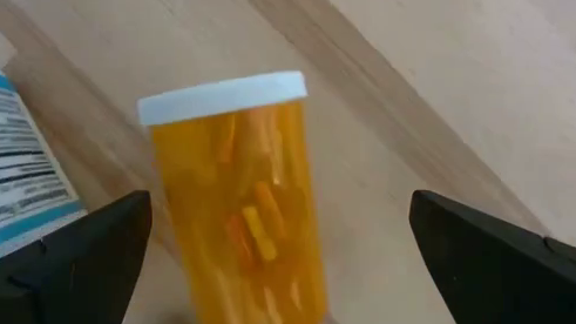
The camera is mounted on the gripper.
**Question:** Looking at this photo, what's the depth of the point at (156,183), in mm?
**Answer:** 122 millimetres.

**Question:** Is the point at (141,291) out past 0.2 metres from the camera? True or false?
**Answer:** False.

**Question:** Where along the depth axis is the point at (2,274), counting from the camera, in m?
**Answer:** 0.057 metres.

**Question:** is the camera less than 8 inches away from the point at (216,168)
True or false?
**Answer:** True.

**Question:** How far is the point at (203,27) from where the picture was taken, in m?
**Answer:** 0.117 metres.

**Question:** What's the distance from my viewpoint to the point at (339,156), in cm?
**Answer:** 12.2 centimetres.

